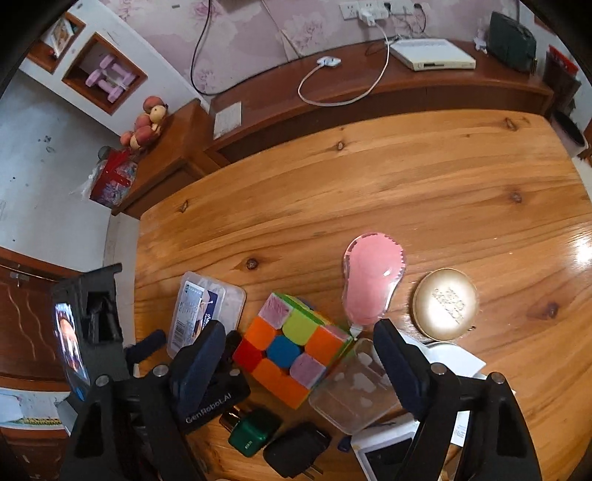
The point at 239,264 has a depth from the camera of 8 in.
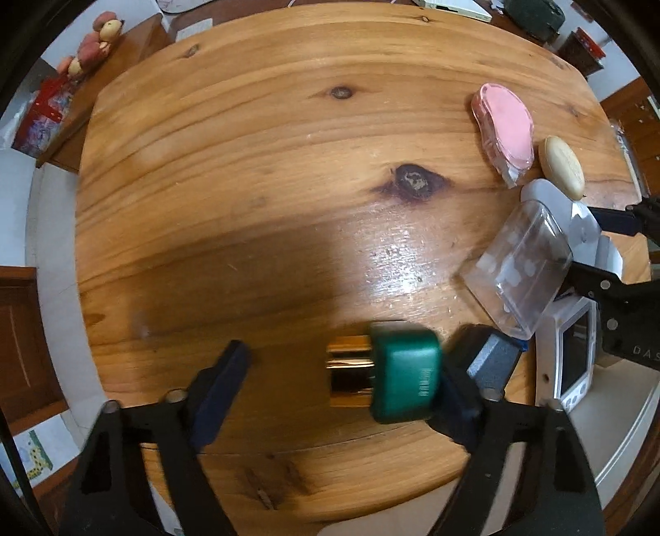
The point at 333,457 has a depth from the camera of 5 in.
